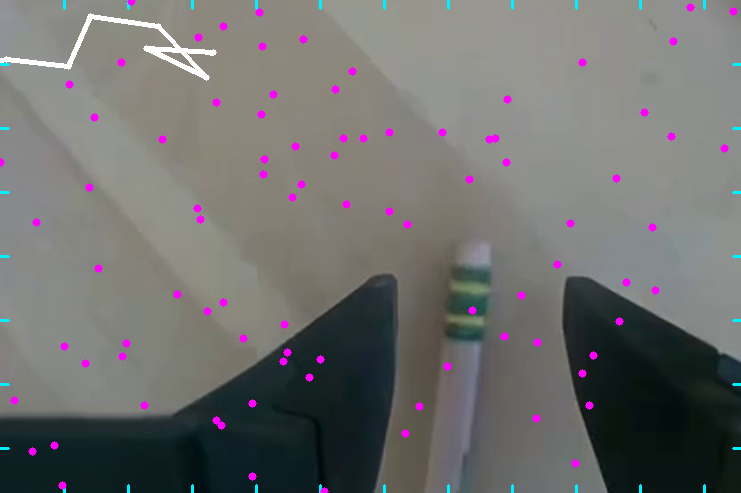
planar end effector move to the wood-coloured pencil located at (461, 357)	0.1 in to the left; 0.6 in down
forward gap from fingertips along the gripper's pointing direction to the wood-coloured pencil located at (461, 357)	0.2 in
